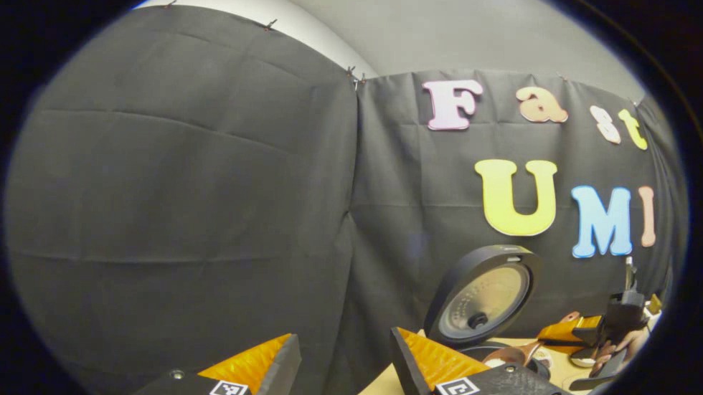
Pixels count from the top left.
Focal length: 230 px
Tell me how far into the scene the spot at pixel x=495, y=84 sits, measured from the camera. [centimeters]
The camera is 85.4cm from the spot at pixel x=495, y=84.
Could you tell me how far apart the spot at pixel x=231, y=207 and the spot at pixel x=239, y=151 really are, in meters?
Approximately 0.194m.
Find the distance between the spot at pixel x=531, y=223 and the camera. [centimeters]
I'd estimate 64.2cm.
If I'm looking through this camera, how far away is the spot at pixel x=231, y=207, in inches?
22.6in or so.
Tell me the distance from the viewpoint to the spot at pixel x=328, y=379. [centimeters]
Close to 72.2cm.
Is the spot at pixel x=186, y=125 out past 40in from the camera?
Nope
